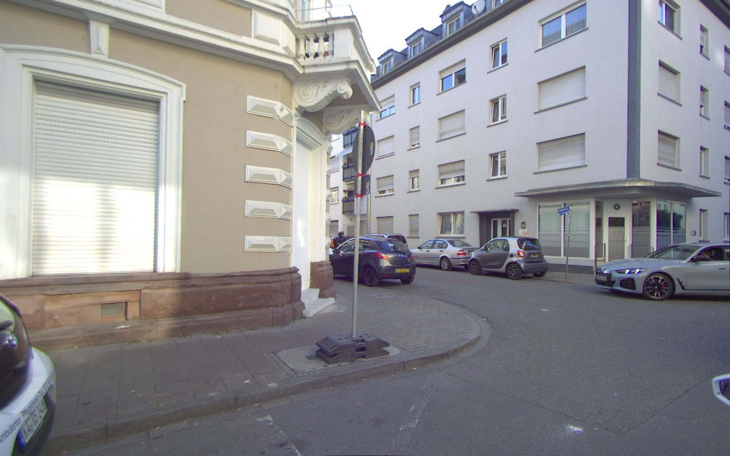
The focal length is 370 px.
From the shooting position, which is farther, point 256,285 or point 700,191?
point 700,191

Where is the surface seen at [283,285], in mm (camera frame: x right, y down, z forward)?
(-1412, 871, 6227)

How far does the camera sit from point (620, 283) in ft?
32.0

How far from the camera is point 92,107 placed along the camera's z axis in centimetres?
511

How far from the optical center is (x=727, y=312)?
7.37 meters

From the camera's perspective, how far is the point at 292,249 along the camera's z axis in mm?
7455

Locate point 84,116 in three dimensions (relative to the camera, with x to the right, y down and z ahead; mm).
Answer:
(-3844, -1491, 5085)

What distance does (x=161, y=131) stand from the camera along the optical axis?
211 inches

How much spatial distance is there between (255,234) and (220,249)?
58 cm

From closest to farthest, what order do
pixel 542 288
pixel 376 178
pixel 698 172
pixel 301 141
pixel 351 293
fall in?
pixel 301 141, pixel 351 293, pixel 542 288, pixel 698 172, pixel 376 178

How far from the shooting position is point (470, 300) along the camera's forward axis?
29.5ft

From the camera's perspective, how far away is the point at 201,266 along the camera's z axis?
18.4ft

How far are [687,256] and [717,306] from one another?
68.1 inches

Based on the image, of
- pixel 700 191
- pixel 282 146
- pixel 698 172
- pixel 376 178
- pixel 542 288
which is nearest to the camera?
pixel 282 146

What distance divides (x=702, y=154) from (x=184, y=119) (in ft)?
74.3

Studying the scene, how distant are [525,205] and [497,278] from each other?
251 inches

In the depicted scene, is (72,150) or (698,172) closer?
(72,150)

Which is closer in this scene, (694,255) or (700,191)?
(694,255)

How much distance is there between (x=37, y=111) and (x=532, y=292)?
10.3 metres

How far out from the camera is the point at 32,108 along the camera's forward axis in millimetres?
4805

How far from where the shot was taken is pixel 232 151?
584 cm

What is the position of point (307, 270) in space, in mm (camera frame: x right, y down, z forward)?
(-1343, 851, 8248)

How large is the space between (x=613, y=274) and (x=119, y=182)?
36.7 ft
